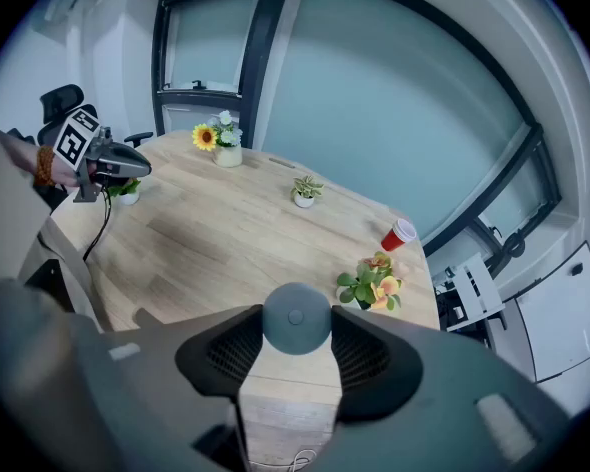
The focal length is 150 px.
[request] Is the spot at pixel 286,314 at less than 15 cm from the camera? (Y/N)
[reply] Y
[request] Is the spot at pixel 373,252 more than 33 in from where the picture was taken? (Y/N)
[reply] N
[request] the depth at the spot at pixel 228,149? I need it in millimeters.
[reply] That's 444 mm.
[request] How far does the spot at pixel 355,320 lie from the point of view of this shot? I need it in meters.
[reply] Close to 0.072 m.
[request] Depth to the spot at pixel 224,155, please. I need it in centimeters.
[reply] 45.5 cm, roughly.
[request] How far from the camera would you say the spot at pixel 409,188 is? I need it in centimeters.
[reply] Estimated at 84.2 cm.
